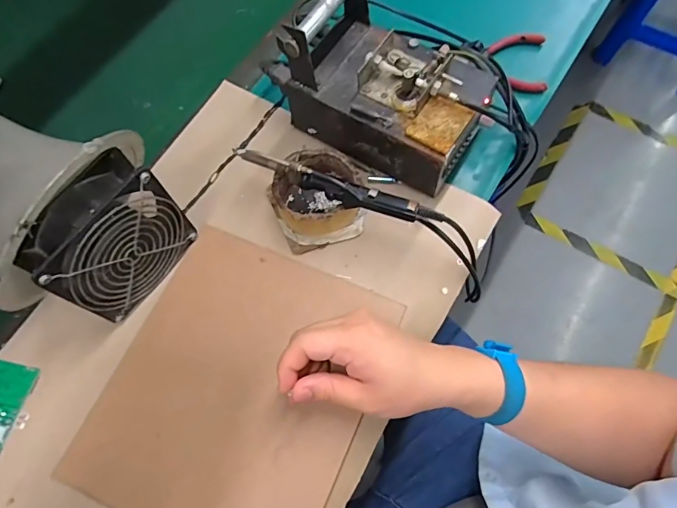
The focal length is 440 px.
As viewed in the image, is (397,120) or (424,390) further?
(397,120)

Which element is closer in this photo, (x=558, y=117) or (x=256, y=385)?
(x=256, y=385)

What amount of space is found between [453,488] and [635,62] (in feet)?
5.05

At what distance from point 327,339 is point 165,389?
0.534ft

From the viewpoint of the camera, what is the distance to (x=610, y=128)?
4.705ft

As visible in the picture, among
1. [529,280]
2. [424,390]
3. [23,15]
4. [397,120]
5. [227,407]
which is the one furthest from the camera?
[529,280]

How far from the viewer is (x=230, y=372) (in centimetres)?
39.2

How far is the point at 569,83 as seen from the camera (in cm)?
152.6

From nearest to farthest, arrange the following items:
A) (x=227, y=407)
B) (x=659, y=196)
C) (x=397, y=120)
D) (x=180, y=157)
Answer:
(x=227, y=407)
(x=397, y=120)
(x=180, y=157)
(x=659, y=196)

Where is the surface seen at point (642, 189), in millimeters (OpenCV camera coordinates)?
(970, -201, 1405)

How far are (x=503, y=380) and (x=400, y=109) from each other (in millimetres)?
260

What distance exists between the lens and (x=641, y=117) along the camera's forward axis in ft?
4.89

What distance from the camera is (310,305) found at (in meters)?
0.42

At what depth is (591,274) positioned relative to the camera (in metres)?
1.21

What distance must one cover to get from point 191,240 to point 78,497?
24.6 centimetres

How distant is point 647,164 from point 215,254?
148.8 cm

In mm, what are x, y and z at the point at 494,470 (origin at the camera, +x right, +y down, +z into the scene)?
(159, 222, 430)

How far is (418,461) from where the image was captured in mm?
513

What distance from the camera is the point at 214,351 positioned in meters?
0.40

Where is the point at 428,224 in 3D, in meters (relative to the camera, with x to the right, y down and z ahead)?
(0.081, -0.025, 0.396)

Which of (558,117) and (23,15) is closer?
(23,15)

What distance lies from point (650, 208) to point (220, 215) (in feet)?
4.77

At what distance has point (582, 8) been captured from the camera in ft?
1.85
